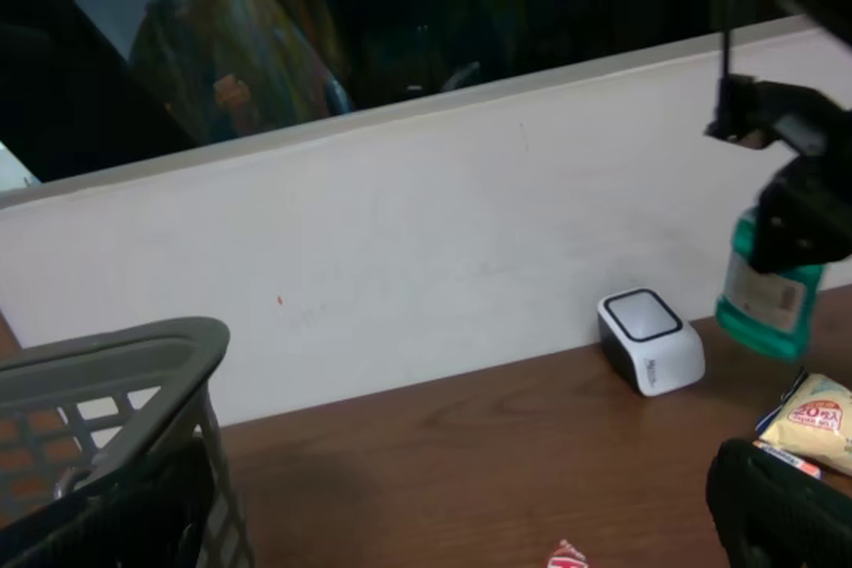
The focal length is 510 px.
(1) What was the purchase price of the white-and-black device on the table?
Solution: The purchase price of the device cannot be determined from the photo.
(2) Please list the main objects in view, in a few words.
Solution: Basket, white-and-black device, green bottle, snack packet, robot grippers
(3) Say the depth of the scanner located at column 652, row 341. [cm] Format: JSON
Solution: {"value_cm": 58.7}
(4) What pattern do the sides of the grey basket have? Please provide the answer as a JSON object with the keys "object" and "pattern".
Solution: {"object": "grey basket", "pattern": "grid of openings"}
